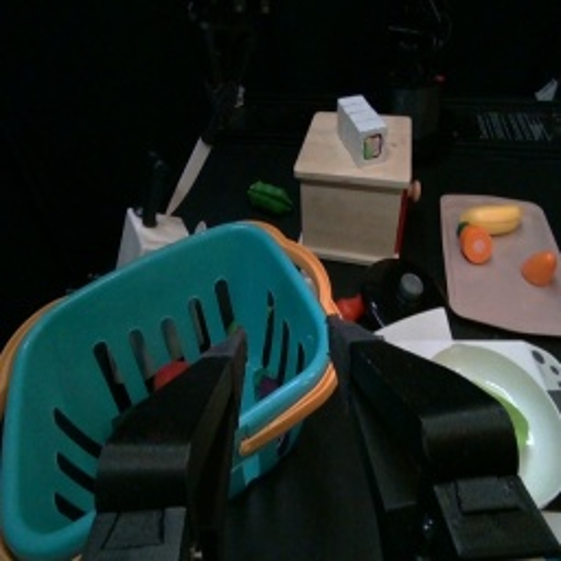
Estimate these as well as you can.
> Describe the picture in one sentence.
A robot gripper is positioned at the rim of a teal basket with orange handles, on a dark surface with a wooden box, toy-like produce on a tray, and a white dish around it.
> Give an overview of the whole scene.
A teal slotted basket with orange handles sits on the left of a dark surface, with black gripper fingers in the foreground. Behind it are a light wooden box with a small white box on top, a green vegetable-like item and a knife. On the right, a pinkish tray holds a banana and orange items, with a pale round dish nearer the camera.
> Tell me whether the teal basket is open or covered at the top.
The teal basket is open at the top.
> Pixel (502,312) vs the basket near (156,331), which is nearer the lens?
basket near (156,331)
